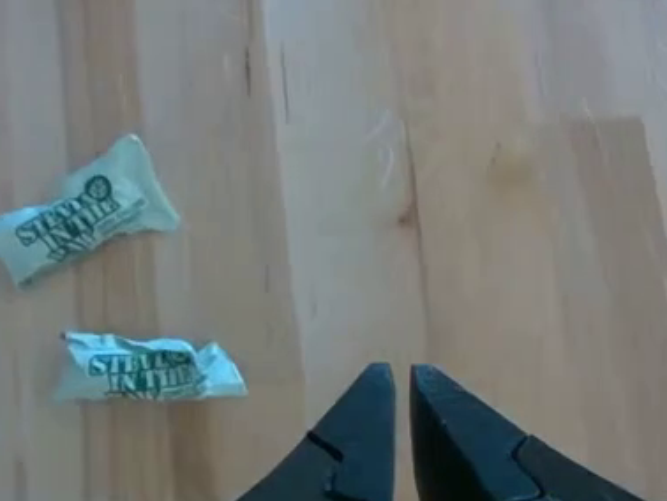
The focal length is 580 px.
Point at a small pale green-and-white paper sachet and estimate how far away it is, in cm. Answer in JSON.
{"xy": [120, 367], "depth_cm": 17.3}
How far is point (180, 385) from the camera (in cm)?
17.6
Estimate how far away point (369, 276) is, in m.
0.193
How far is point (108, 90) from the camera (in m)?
0.196
